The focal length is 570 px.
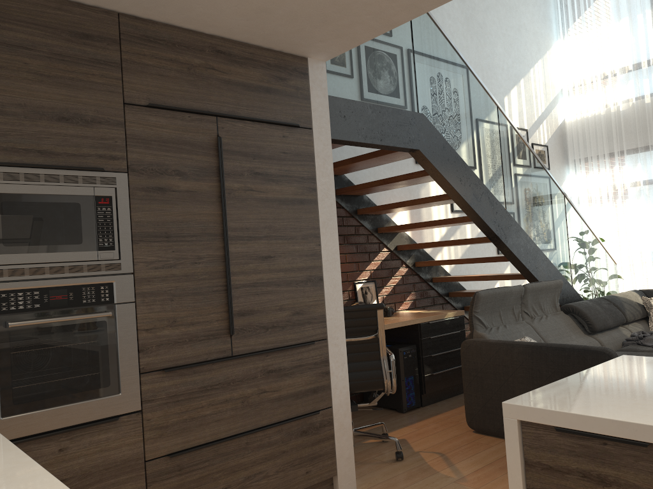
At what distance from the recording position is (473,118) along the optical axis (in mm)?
4490

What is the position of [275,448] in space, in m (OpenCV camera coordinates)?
(-0.25, 1.01, 2.79)

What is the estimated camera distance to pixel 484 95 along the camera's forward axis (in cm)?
463

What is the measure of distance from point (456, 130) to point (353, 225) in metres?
1.31

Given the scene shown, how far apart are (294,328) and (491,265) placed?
13.8 ft

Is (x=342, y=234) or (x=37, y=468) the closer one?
(x=37, y=468)

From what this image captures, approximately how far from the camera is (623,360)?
6.36ft

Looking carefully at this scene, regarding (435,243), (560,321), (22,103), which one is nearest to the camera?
(22,103)

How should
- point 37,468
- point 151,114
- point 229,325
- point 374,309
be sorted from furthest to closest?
1. point 374,309
2. point 229,325
3. point 151,114
4. point 37,468

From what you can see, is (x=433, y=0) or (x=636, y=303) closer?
(x=433, y=0)

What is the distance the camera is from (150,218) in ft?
8.04

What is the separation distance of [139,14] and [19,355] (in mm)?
2539

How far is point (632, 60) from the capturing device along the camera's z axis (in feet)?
23.6

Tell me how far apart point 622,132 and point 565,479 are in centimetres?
702

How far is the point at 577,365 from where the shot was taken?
3370 mm

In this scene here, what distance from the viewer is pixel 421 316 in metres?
4.84

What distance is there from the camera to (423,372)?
15.5ft

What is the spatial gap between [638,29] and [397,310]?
16.4ft

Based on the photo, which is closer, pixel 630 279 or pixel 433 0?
pixel 433 0

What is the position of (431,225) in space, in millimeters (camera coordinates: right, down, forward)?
(901, -162, 4856)

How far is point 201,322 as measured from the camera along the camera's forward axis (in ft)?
8.45

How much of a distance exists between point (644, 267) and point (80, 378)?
6.71 metres

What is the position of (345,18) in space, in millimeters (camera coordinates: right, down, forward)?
(91, -1063, 2652)
